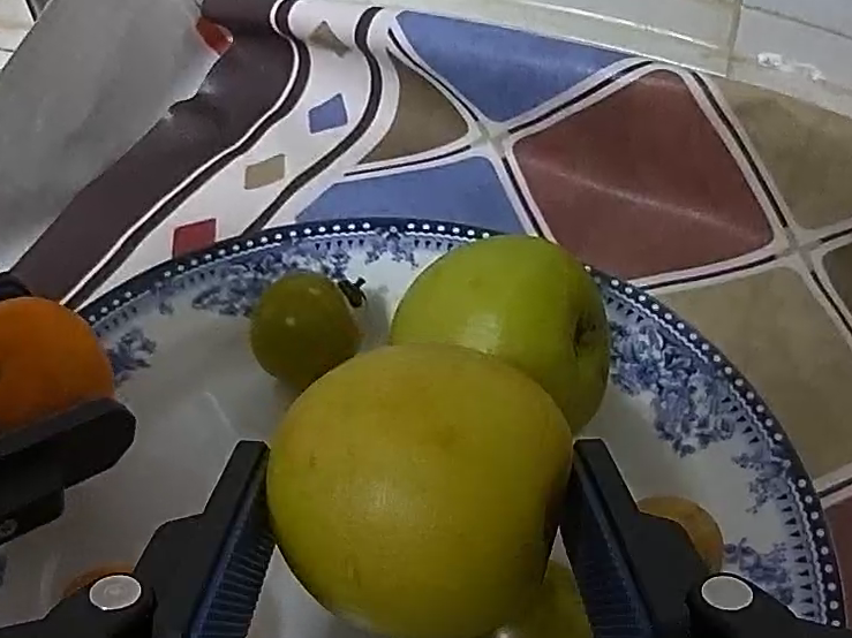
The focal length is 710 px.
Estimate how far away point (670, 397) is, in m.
0.162
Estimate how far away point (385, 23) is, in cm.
23.1
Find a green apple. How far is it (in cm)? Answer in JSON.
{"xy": [521, 301], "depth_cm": 14.0}
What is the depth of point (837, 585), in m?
0.121
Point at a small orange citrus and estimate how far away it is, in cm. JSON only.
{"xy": [28, 358], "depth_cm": 13.4}
